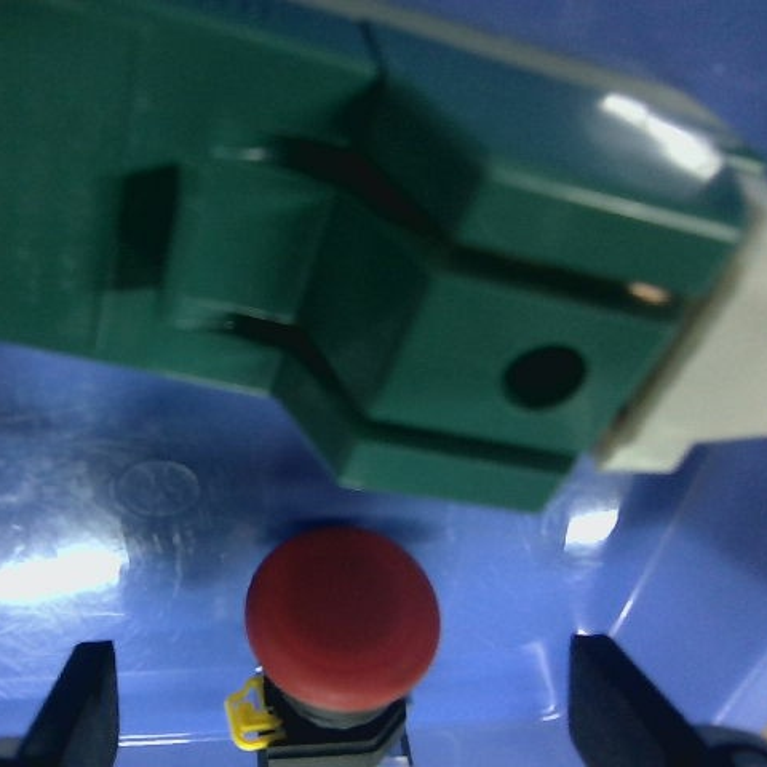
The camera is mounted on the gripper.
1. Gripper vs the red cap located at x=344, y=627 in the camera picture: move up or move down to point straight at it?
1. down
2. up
2. up
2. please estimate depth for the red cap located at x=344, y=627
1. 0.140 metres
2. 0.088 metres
1. 0.140 metres
